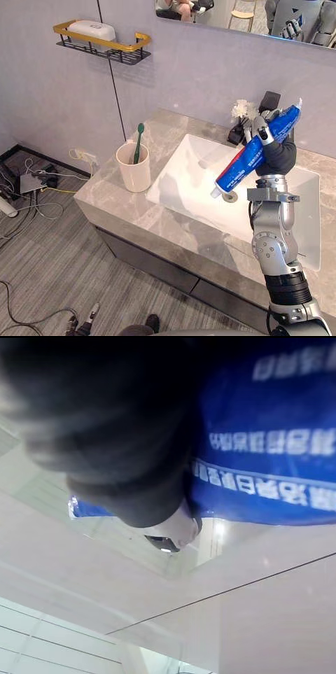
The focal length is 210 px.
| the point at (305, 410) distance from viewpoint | 0.067 m |
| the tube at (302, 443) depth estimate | 0.069 m |
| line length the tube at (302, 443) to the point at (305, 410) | 0.010 m |
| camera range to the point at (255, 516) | 0.090 m |
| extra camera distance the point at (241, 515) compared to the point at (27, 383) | 0.038 m |
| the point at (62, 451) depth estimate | 0.055 m |
